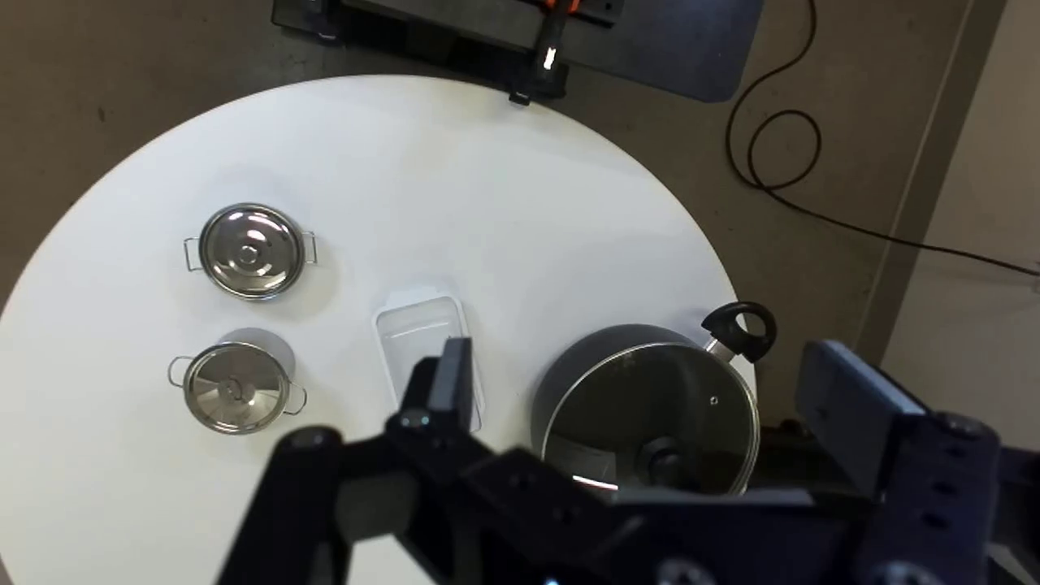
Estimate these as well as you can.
1. With pixel columns counted from the left edge, is the centre column minus the lid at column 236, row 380's column positive or negative?
Positive
2. To push the lid off the farther of the photo's left and right edges, which side of it do I poke, left or right?
Left
